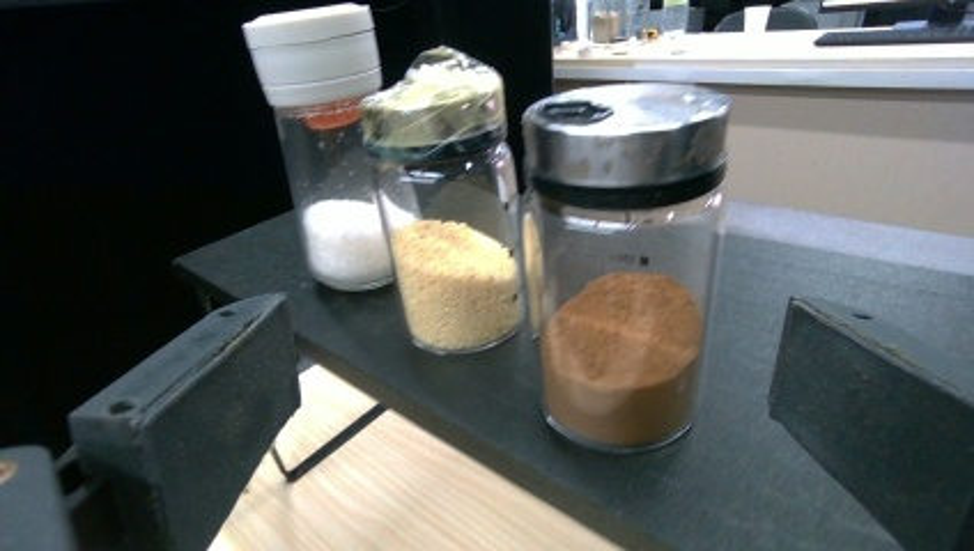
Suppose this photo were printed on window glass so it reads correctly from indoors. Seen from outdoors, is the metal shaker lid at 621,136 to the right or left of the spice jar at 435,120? left
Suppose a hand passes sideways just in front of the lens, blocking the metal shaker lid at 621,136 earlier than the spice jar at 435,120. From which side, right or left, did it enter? right
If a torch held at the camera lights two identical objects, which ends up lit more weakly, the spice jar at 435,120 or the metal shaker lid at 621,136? the spice jar
